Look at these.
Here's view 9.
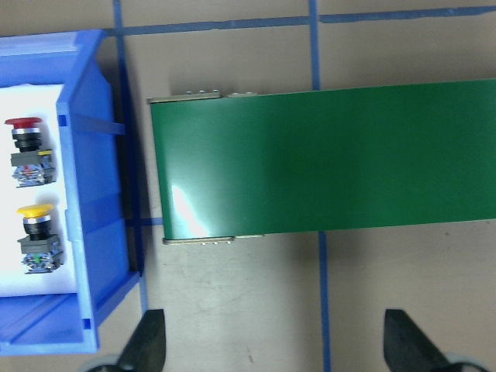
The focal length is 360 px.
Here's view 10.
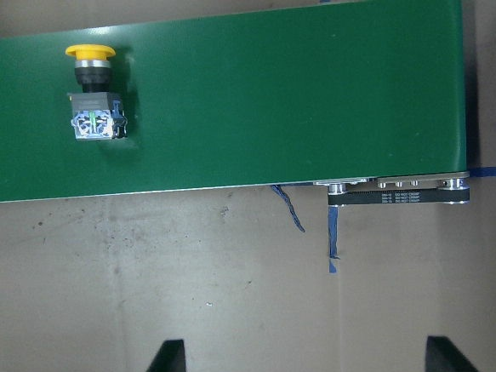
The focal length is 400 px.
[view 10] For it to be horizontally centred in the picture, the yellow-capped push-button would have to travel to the right.
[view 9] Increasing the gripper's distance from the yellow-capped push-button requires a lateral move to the right.
